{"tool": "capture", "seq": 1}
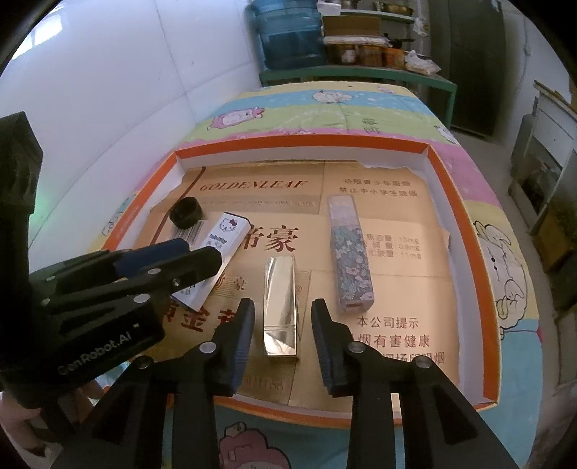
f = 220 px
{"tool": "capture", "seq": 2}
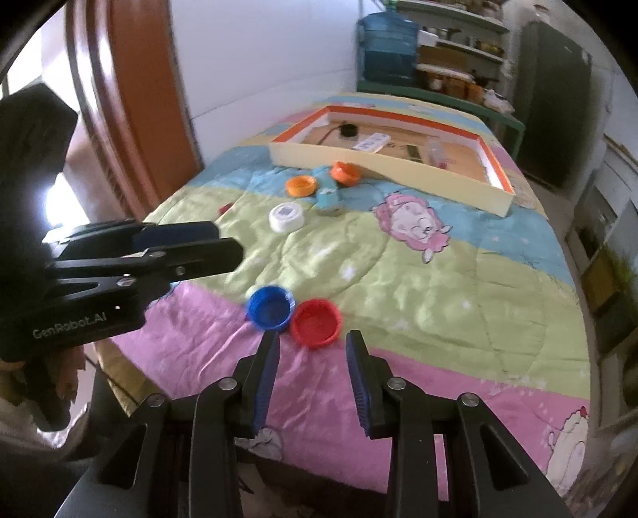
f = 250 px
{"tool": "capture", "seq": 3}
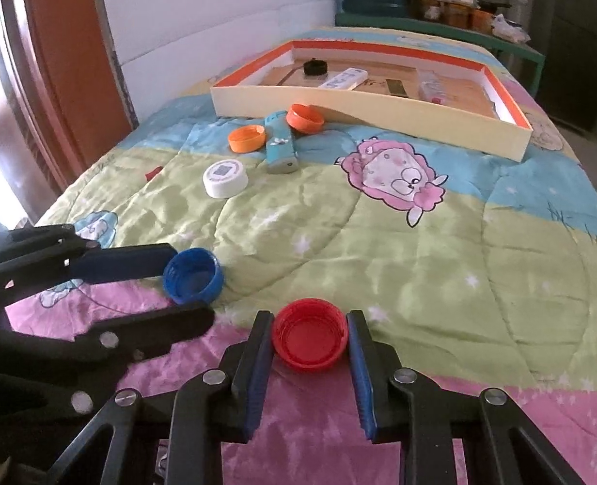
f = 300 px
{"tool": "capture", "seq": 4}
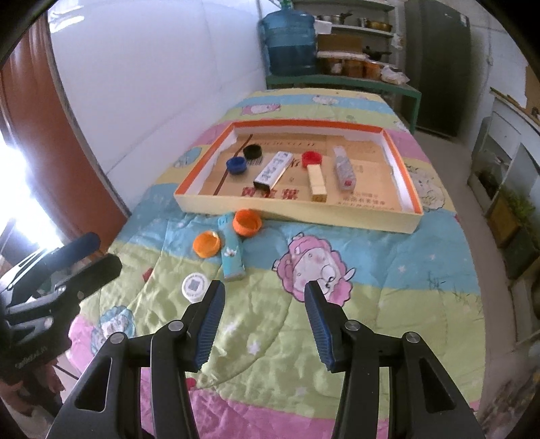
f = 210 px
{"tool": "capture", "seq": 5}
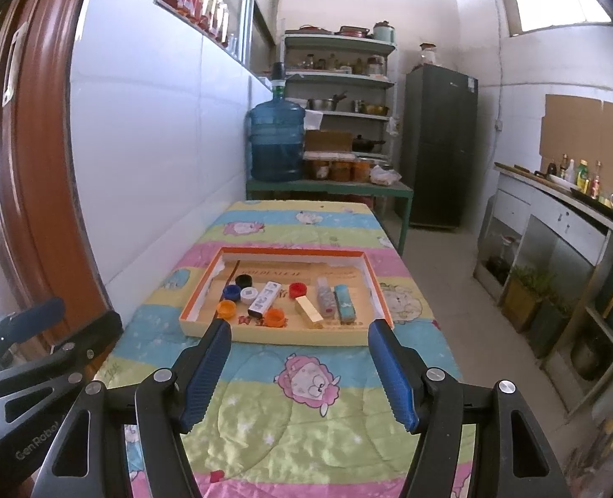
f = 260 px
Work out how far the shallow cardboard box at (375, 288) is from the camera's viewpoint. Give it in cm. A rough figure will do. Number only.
43
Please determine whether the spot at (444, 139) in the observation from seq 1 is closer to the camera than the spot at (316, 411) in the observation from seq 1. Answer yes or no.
No
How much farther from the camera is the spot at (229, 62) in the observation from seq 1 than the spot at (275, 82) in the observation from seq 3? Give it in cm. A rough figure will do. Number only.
17
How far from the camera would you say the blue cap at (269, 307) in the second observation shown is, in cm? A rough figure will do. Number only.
16
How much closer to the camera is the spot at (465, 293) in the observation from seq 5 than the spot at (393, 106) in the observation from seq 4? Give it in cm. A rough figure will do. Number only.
35
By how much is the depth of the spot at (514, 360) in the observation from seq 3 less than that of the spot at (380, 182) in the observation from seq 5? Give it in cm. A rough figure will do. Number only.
111
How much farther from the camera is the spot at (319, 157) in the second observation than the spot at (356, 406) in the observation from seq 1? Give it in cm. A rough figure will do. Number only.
21
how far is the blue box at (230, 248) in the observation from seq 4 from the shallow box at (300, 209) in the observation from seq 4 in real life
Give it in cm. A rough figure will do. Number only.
8
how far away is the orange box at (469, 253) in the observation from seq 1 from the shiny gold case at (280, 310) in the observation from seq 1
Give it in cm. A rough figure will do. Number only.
13
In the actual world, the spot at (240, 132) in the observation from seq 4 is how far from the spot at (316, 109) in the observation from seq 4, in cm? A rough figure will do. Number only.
23
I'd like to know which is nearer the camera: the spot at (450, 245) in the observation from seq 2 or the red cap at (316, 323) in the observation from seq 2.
red cap at (316, 323) in the observation from seq 2
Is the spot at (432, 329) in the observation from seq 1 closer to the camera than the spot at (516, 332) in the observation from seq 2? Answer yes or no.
Yes
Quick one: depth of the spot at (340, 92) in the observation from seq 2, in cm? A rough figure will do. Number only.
73
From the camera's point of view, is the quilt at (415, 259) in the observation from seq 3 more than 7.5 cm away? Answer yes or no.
Yes
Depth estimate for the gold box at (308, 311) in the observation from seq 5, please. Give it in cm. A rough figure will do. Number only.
38
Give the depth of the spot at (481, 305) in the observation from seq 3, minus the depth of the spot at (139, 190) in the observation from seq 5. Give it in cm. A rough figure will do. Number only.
-26
